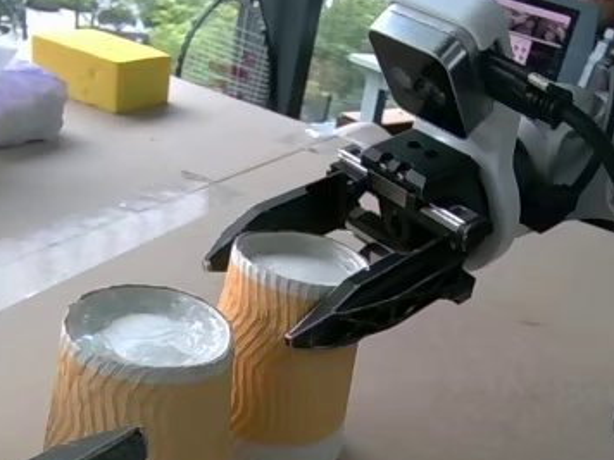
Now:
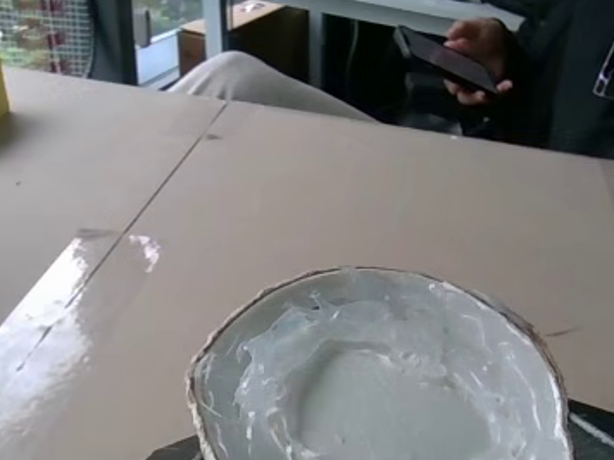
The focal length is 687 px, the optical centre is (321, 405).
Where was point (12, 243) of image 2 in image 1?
[132, 167]
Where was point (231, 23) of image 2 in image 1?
[383, 114]
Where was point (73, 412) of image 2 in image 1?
[128, 255]
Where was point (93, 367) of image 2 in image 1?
[154, 239]
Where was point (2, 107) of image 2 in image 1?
[162, 96]
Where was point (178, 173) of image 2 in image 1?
[274, 162]
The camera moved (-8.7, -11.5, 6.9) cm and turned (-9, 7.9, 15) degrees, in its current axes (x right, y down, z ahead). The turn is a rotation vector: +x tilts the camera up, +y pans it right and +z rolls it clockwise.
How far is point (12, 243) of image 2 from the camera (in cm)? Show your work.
In image 1: (132, 167)
Lens distortion: small
Without the rotation = (132, 167) rotated by (9, -7.9, -15) degrees = (-69, 101)
Shift in y = 101 - 243 = -142 px
Pixels from centre = 101 - 405 = -304 px
Depth = (focal length * move down - pixels from centre * move ahead) / shift = (687 * (-11.5) - (-304) * 6.9) / (-142) = (-7900.5 - (-2097.6)) / (-142) = -5802.9 / (-142) = 40.9 cm
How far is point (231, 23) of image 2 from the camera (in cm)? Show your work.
In image 1: (383, 114)
Lens distortion: too large to triangulate
Depth ~ 124.5 cm
